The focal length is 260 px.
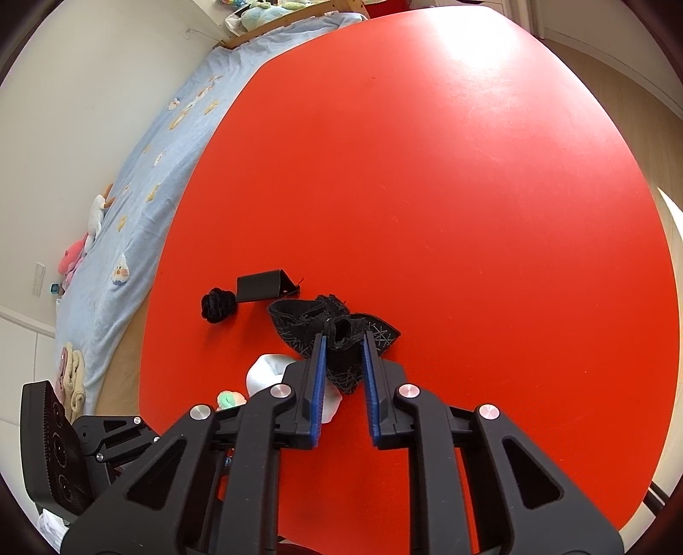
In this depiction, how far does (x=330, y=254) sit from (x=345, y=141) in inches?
4.31

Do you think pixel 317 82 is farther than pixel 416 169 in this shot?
Yes

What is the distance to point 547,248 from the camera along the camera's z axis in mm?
115

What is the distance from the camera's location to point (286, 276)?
16.4cm

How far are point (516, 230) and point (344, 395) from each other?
0.456 ft

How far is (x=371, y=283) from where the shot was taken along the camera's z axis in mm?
157

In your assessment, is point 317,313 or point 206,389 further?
point 206,389

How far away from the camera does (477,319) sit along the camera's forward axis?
0.406 feet

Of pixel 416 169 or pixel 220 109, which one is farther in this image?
pixel 220 109

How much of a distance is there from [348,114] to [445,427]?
259mm

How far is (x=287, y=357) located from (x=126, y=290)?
2.068 feet

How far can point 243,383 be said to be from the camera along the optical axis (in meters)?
0.174

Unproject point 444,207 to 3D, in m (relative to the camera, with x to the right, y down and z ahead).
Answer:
(0.065, -0.043, 0.152)

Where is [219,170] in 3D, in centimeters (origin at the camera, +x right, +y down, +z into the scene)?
(-15.9, -13.8, 29.8)

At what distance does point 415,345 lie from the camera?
0.134 m

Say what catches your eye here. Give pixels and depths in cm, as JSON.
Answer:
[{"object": "table", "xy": [427, 149], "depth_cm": 17.1}, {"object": "crumpled black patterned cloth", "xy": [298, 331], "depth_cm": 12.8}, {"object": "light blue blanket", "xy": [162, 149], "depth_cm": 77.6}]

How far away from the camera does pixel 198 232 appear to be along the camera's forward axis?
267 mm

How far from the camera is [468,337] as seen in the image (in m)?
0.123
